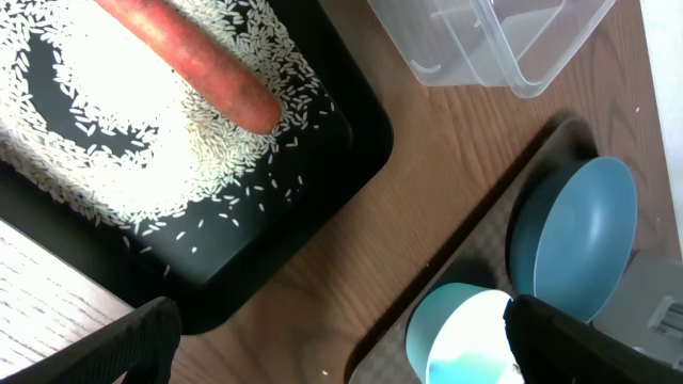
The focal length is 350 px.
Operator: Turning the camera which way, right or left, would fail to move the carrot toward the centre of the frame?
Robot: right
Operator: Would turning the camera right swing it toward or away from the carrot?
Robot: away from
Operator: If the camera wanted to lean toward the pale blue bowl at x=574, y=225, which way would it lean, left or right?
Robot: right
